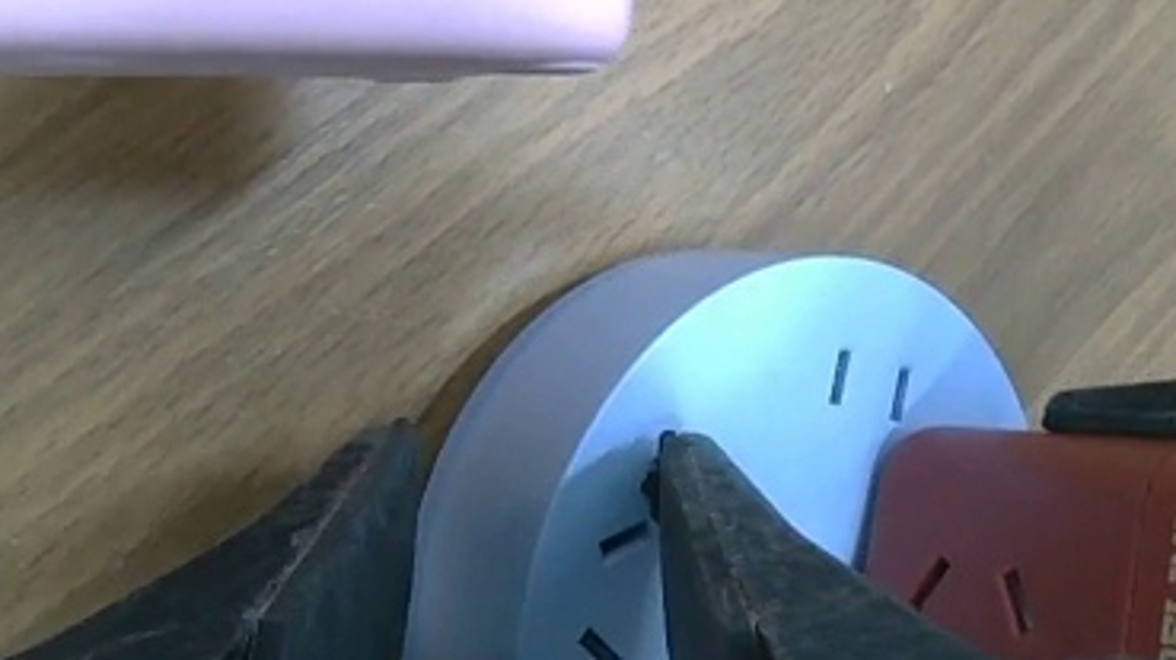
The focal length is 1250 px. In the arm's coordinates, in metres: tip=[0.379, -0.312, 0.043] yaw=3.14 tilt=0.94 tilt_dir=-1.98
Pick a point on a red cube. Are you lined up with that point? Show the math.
Red cube: at (1117, 553)
Spot straight below the gripper: (533, 450)
Gap right in the picture ≈ 0.051 m
Gap up in the picture ≈ -0.010 m
Picture right, in the arm's axes = (cos(yaw), sin(yaw)) = (cos(3.14), sin(3.14)) = (-1.000, 0.002)
Picture up, in the arm's axes = (-sin(yaw), cos(yaw)) = (-0.002, -1.000)
Move = gap right × picture right + gap up × picture up = 0.051 × (-1.000, 0.002) + (-0.010) × (-0.002, -1.000) = (-0.051, 0.010) m
New position = tip + move = (0.379, -0.312) + (-0.051, 0.010) = (0.328, -0.302) m
Length of the move = √((-0.051)² + 0.010²) = 0.052 m
Lined up (within 0.02 m)? 0.052 ≥ 0.02, so no
